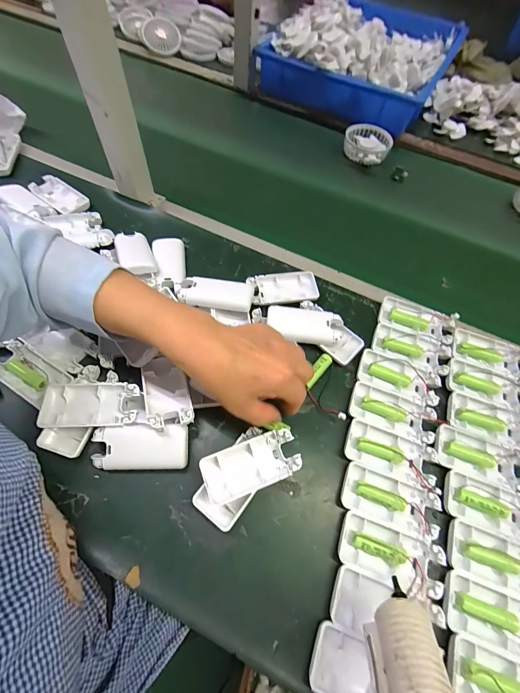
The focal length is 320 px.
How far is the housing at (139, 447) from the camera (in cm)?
32.2
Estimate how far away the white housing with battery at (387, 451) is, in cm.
34.5
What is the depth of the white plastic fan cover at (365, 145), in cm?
62.2
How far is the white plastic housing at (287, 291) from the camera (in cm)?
43.7
